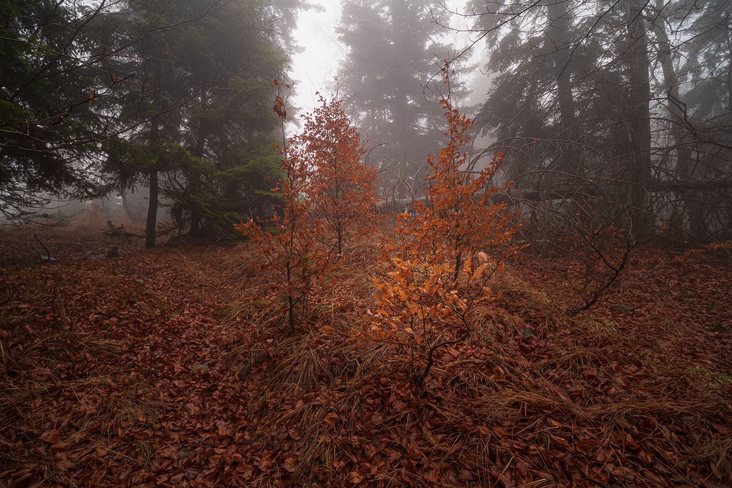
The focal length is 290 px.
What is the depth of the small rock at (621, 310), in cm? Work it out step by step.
Edge pixels: (610, 306), (633, 311)
Real span ~ 30.4 cm
Span in pixels = sqrt((633 - 610)**2 + (311 - 306)**2) = 24 px
Distance from the camera = focal length * real span / span in pixels = 290 * 30.4 / 24 = 367.3 cm
